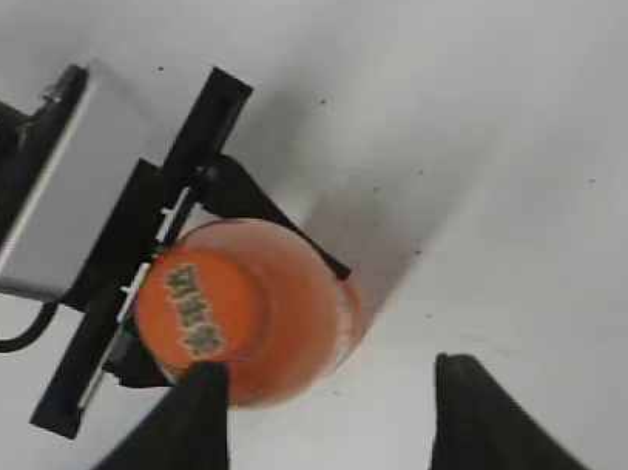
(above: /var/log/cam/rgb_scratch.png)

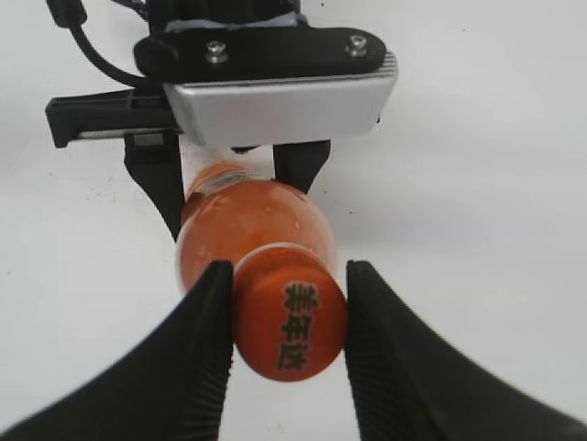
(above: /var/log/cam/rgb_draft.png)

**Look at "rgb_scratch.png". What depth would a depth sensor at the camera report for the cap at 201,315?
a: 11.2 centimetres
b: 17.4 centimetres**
b

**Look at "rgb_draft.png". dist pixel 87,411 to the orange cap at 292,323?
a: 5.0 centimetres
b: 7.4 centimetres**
a

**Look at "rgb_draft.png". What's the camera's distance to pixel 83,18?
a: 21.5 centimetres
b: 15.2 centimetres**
a

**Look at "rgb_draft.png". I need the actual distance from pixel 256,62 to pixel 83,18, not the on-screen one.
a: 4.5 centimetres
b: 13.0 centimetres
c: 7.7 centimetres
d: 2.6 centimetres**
b

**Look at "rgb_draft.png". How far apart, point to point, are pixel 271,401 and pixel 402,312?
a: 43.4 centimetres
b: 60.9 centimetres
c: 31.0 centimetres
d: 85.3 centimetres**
c

